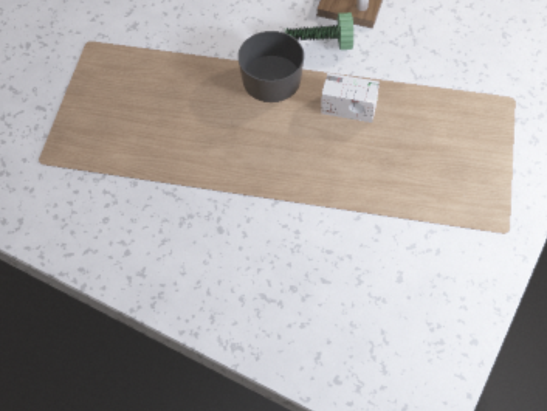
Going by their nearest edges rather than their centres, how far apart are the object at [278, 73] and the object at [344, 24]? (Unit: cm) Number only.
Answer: 1
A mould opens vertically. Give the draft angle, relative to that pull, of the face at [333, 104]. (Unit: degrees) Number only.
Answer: 1
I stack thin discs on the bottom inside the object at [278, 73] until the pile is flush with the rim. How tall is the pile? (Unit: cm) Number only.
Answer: 4
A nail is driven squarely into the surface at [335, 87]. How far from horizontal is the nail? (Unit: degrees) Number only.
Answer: 89
